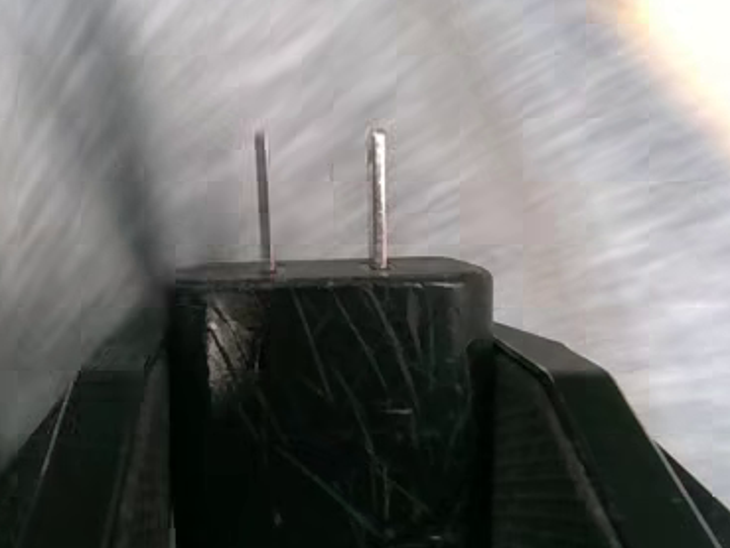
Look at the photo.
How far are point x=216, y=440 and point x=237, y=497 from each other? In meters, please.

I get 0.007 meters.

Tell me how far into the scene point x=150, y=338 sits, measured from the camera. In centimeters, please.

Approximately 8.5 centimeters.

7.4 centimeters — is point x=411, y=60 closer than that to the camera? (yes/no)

no

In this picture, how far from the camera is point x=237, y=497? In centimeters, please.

Close to 8.3 centimeters.

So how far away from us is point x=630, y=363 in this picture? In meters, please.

That's 0.136 meters.

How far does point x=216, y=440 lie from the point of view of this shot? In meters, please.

I'd say 0.082 meters.

